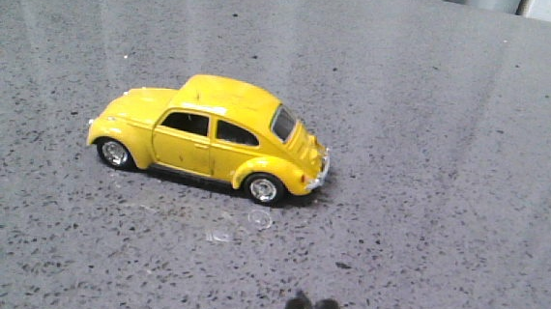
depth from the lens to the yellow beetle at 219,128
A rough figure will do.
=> Its depth is about 8 inches.
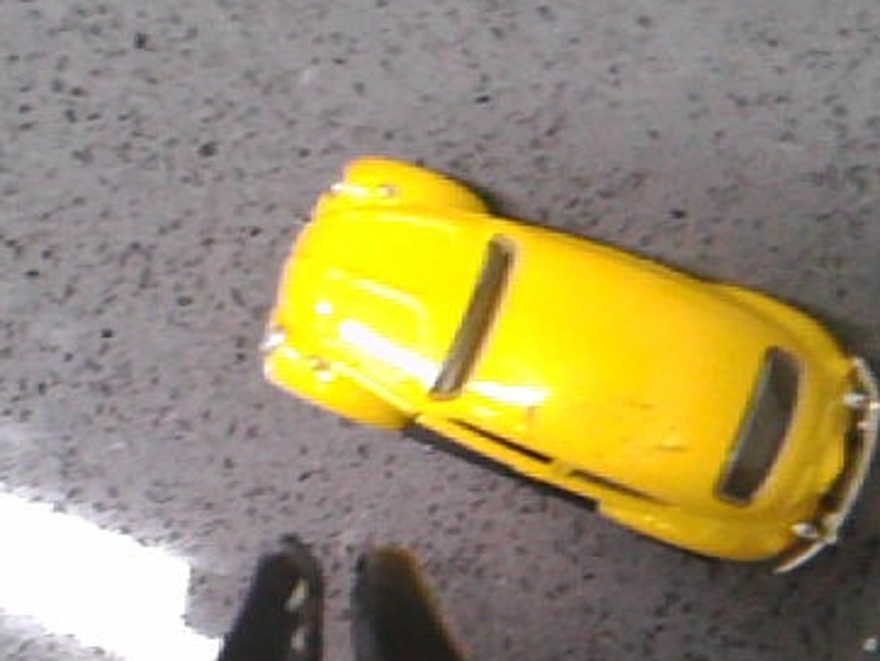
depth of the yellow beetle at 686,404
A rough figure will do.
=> Its depth is about 7 inches.
